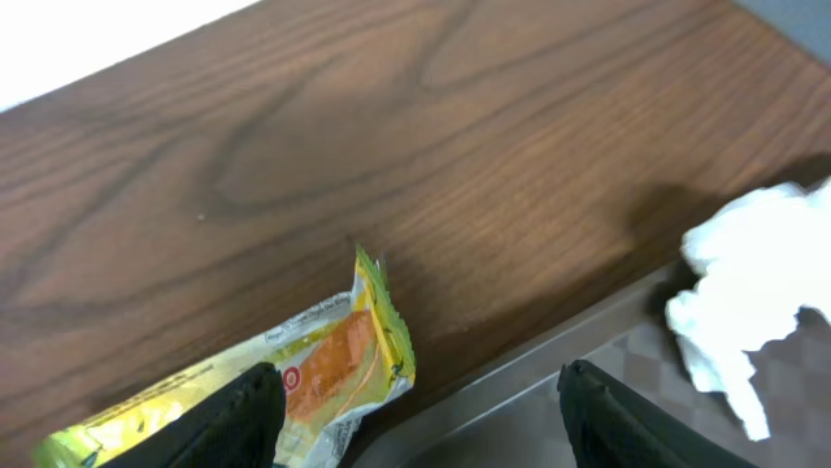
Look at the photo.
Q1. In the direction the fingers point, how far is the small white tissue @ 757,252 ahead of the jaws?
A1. About 0.046 m along the axis.

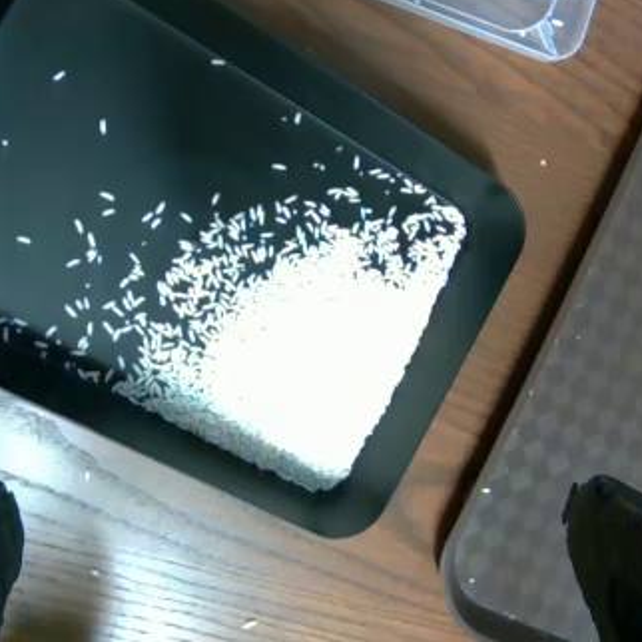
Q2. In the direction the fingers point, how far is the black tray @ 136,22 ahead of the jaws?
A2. About 0.258 m along the axis.

